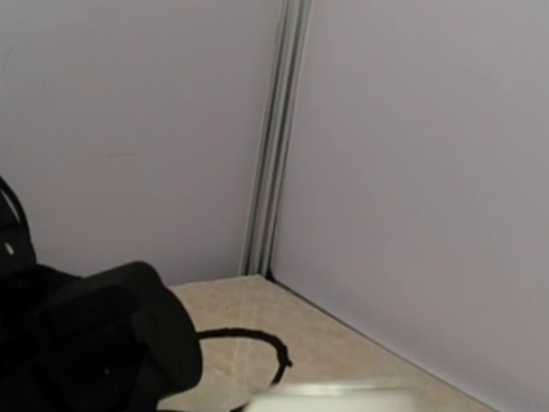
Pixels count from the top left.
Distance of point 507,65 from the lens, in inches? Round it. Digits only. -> 29
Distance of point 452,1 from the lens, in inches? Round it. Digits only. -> 31
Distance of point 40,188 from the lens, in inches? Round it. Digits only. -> 33
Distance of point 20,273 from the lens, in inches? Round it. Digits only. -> 14
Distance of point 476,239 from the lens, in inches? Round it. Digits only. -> 31
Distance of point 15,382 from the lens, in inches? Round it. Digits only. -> 13
